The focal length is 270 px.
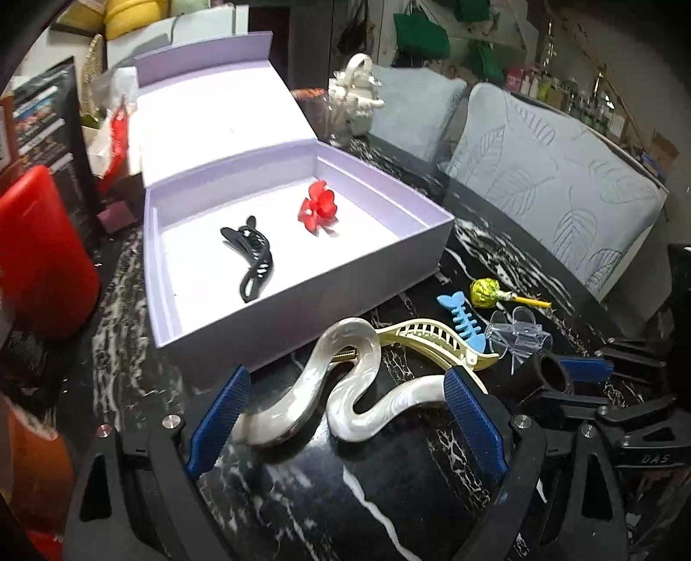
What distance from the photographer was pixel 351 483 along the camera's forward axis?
0.387 feet

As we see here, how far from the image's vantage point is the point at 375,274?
17.3cm

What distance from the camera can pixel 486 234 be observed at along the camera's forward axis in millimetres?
289

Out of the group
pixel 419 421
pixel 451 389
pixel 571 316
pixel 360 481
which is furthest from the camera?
pixel 571 316

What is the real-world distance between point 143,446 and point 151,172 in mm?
286

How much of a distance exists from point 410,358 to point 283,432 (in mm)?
100

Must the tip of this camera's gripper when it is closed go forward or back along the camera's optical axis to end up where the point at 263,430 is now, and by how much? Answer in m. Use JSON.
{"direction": "back", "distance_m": 0.021}

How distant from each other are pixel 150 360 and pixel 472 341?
0.786 feet

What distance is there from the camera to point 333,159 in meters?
0.295

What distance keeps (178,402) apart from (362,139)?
0.565 meters

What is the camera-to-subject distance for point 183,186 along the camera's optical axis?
9.34 inches

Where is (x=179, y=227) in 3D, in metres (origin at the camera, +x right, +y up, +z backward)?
(-0.186, 0.073, -0.251)

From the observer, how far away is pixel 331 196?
0.792 ft

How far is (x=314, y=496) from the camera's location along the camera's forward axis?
0.111 meters

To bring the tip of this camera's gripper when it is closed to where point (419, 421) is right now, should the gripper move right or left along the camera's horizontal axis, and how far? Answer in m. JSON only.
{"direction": "right", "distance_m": 0.046}

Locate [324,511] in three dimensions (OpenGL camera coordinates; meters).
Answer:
(-0.010, -0.118, -0.106)

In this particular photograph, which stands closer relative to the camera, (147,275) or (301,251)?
(147,275)

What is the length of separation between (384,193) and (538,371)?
209mm

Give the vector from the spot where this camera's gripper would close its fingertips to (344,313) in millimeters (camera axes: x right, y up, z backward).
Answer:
(0, 21, -49)

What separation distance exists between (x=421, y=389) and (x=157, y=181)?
0.310 meters

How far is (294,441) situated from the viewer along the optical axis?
0.133 m

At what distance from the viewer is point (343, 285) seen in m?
0.159

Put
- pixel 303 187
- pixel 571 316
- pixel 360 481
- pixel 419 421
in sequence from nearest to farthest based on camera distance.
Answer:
1. pixel 360 481
2. pixel 419 421
3. pixel 571 316
4. pixel 303 187

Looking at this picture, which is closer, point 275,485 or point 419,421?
point 275,485

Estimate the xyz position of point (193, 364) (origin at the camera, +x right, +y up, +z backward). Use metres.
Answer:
(-0.081, -0.039, -0.122)

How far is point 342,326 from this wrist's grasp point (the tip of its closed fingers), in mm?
18
